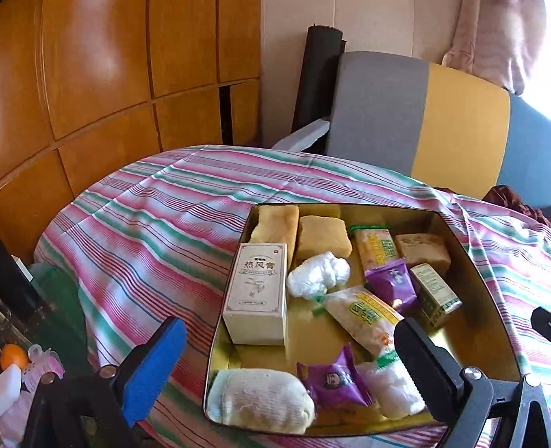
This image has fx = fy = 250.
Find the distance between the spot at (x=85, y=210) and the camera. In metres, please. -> 0.454 metres
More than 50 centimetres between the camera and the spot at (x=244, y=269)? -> No
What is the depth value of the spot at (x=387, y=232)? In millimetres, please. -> 326 millimetres
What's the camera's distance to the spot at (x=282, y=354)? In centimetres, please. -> 21.3 centimetres
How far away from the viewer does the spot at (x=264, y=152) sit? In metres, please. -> 0.620 metres
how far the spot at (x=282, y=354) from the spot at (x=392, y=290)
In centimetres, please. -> 12.9 centimetres
